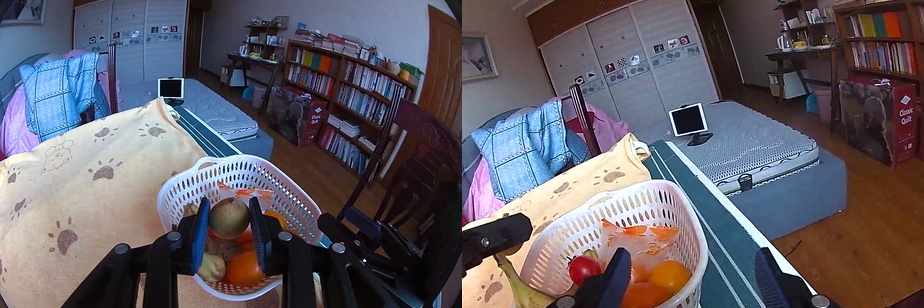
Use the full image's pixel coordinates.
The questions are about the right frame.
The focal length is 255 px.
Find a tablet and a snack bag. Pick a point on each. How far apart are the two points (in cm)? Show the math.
Tablet: pixel (690, 120), depth ≈ 148.7 cm
Snack bag: pixel (648, 239), depth ≈ 21.3 cm
Difference across the image ≈ 45.6 cm
Depth difference = 148.7 - 21.3 = 127.4 cm
Distance = √(difference across the image² + depth difference²) = √(45.6² + 127.4²) = 135.3 cm
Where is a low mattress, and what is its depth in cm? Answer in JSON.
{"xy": [747, 146], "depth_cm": 126.6}
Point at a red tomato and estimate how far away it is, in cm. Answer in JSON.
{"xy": [584, 268], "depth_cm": 20.2}
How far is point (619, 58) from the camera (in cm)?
330.9
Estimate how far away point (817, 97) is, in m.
2.240
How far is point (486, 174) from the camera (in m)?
1.209
